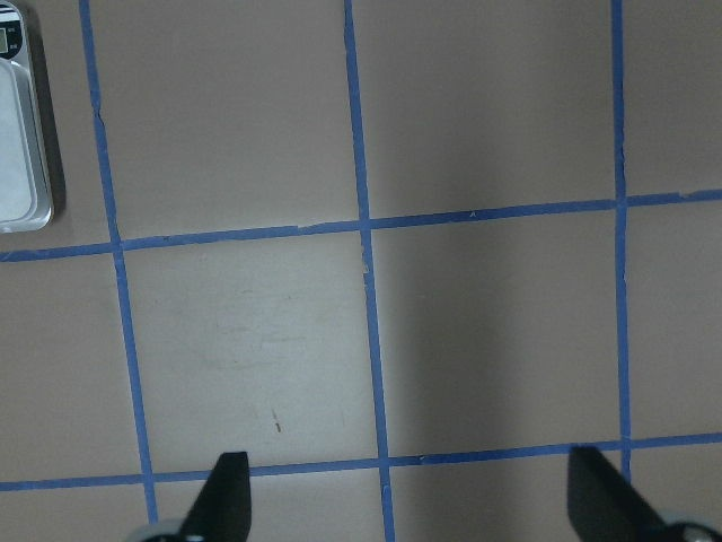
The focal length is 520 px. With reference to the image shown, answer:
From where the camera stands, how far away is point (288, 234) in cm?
50.2

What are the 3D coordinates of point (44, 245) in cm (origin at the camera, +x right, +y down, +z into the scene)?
(-31.0, -2.7, 50.6)

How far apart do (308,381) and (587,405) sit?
0.28 meters

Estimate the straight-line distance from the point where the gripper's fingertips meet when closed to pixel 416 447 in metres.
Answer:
0.39

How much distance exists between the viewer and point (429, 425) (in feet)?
1.71

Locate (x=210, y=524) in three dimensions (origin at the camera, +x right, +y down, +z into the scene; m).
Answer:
(-0.033, 0.054, 0.112)

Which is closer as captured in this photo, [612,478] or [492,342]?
[612,478]

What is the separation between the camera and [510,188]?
0.49m

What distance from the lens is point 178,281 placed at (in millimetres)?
509

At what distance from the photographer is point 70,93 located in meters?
0.49

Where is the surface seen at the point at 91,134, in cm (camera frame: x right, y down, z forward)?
(-25.7, -13.0, 49.3)

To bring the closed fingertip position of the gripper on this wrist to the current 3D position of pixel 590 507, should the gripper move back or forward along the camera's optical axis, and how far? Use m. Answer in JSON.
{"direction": "back", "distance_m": 0.031}

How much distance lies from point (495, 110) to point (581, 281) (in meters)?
0.18

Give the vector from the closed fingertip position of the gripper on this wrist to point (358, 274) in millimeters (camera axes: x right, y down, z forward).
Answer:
(-18, -56, 345)

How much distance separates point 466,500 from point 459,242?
263mm

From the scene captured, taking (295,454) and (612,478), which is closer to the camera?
(612,478)

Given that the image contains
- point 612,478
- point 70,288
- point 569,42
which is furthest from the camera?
point 70,288

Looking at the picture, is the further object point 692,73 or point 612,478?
point 692,73

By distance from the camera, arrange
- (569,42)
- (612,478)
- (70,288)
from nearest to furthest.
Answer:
(612,478)
(569,42)
(70,288)

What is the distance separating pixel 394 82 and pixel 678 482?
484 millimetres

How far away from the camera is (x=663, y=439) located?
1.705 ft

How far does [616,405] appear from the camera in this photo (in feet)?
1.69

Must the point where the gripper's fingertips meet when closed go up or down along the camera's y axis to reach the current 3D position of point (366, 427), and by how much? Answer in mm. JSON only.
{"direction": "down", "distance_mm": 97}

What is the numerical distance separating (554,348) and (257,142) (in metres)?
0.35

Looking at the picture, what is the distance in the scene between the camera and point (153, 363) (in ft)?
1.70

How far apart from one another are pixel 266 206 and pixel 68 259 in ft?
0.66

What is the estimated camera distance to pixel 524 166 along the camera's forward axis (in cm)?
49.0
